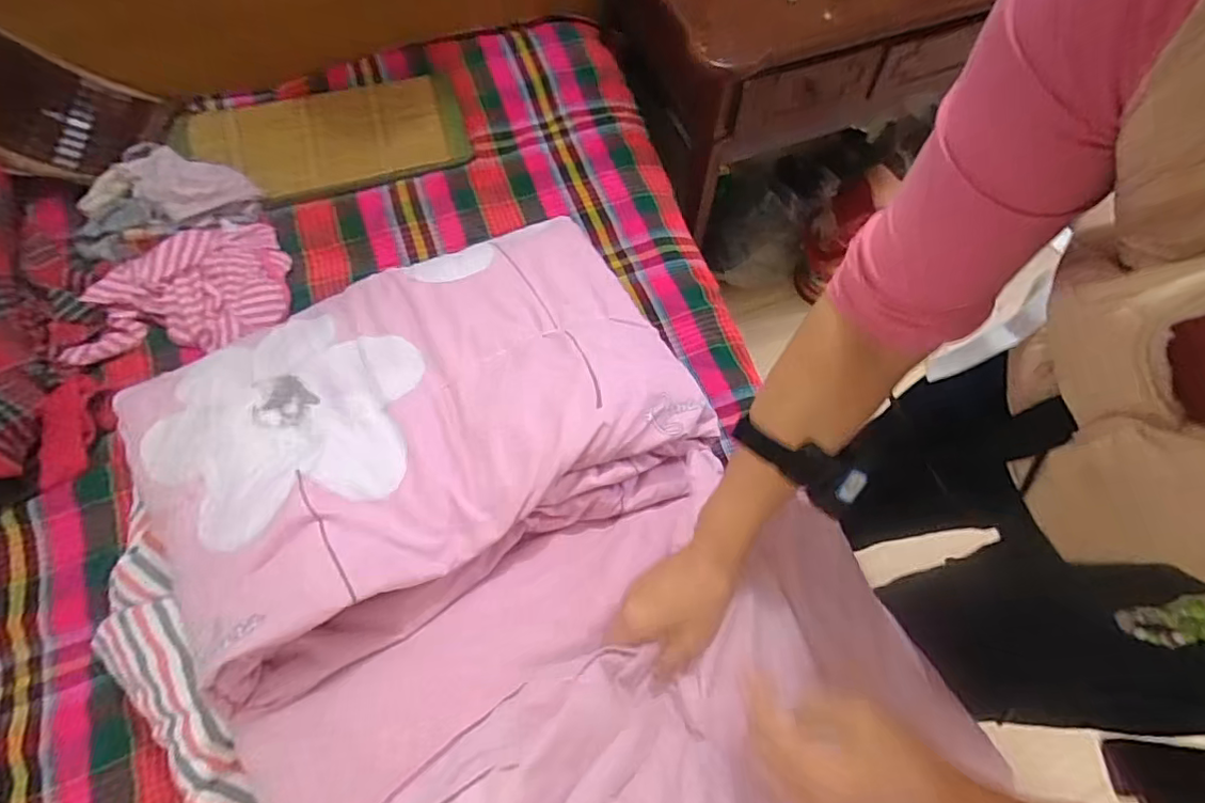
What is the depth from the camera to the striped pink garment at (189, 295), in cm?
88.5
